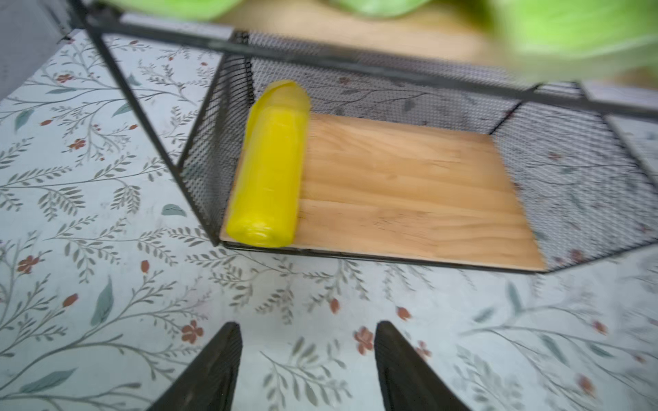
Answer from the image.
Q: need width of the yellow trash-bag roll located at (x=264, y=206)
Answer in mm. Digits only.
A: 48
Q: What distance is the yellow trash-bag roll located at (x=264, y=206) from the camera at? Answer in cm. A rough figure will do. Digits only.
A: 16
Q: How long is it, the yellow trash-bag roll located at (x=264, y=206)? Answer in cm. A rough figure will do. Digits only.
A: 14
